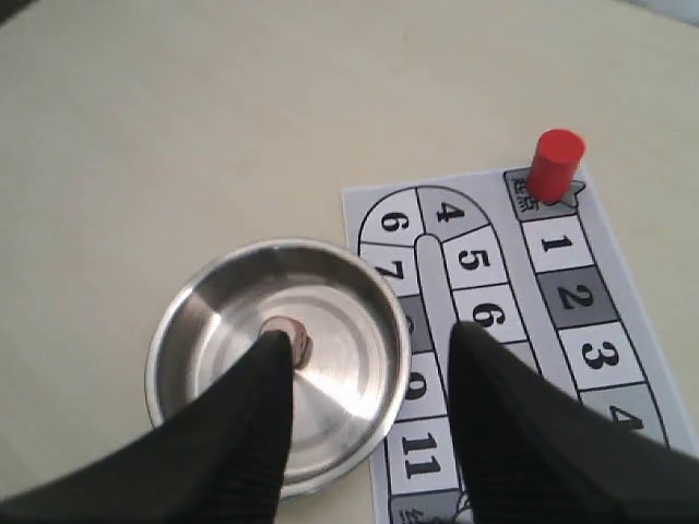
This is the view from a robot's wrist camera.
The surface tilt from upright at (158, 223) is 90°.
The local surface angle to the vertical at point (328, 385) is 89°.
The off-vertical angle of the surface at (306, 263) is 9°.
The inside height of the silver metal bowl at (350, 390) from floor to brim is 42 mm.
